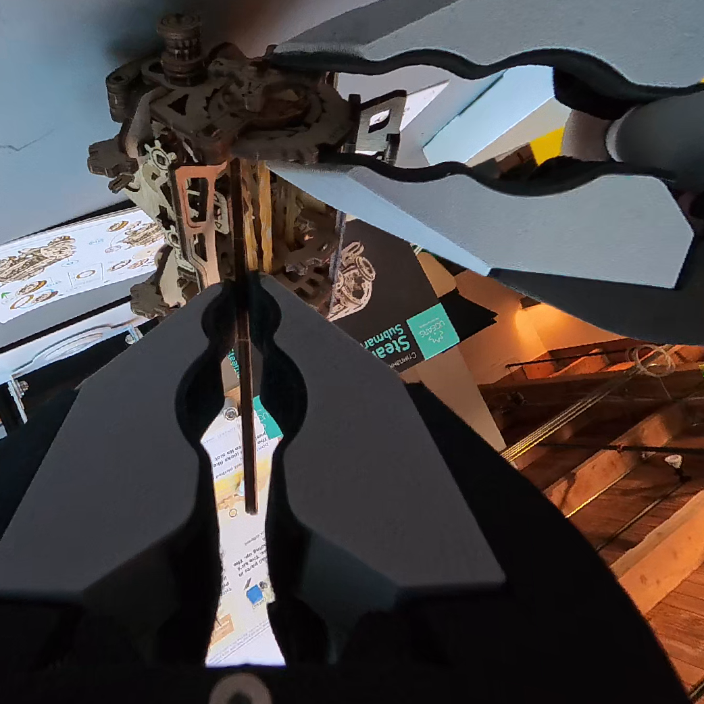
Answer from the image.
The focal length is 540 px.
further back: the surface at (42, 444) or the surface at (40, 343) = The surface at (40, 343)
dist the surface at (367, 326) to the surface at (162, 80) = 36.0 cm
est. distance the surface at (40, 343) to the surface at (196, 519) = 46.5 cm
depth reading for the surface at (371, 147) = 15.1 cm
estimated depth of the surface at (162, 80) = 14.2 cm
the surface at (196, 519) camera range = 7.1 cm
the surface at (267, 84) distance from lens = 13.6 cm
